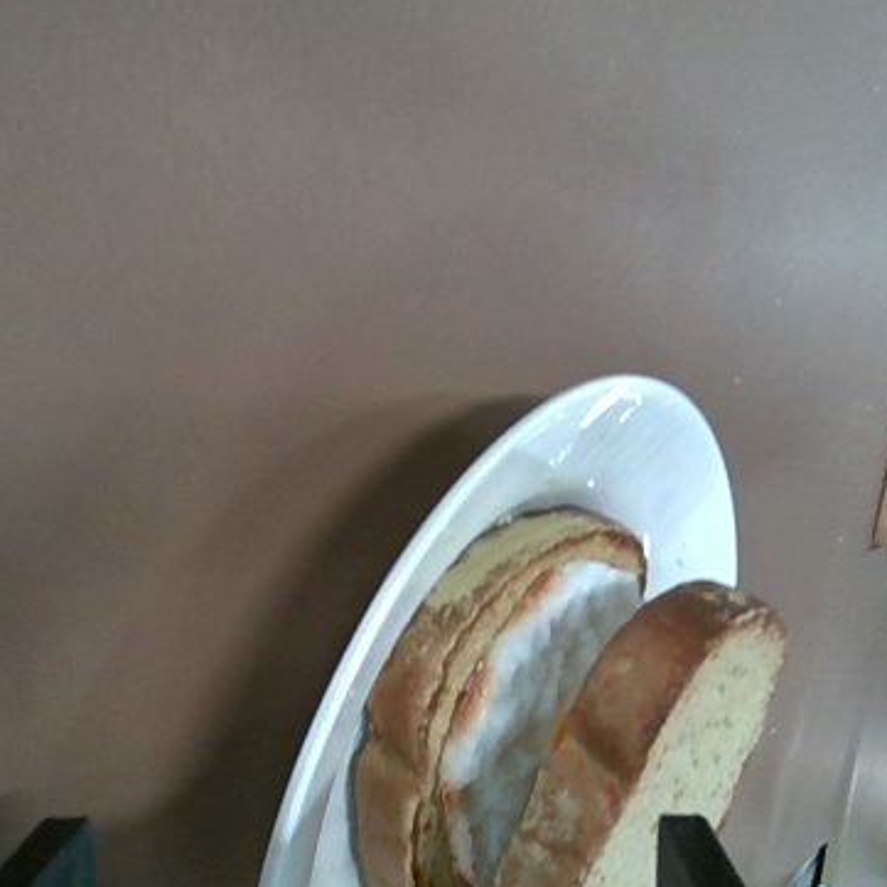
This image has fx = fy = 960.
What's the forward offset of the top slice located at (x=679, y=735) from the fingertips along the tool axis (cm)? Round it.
around 4 cm
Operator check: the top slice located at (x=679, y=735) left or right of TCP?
right
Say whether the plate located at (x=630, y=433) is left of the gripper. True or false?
false
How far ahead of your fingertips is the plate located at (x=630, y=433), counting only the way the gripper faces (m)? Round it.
around 0.10 m
